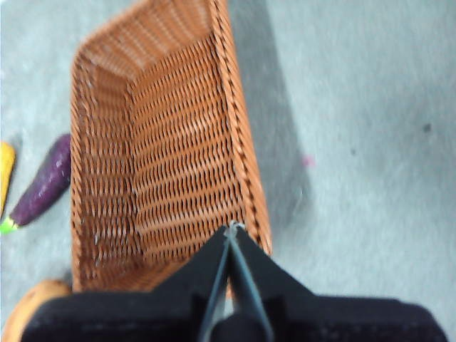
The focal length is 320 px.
(1) From the camera's view, to sweep the purple eggplant away from the gripper, do you sweep to the right?
Solution: no
(2) Suppose a toy car drives from the purple eggplant straight to the photo's right side. Does it have to cross the middle of the photo?
Solution: yes
